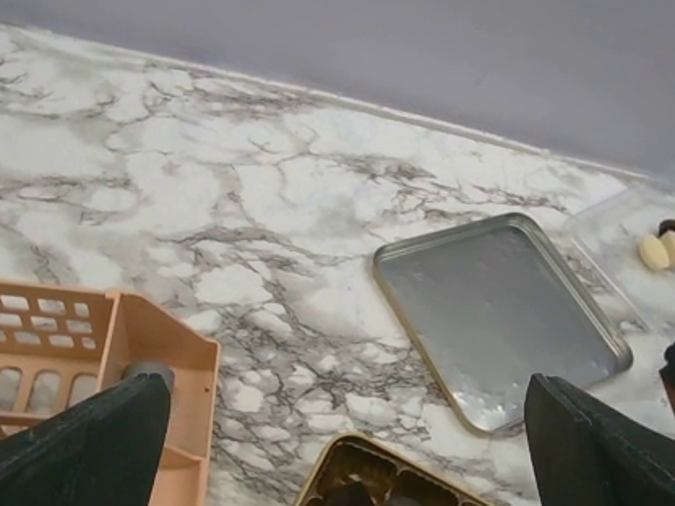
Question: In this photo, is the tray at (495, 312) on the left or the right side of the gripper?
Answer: right

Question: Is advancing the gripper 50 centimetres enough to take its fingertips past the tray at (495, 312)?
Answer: Yes.

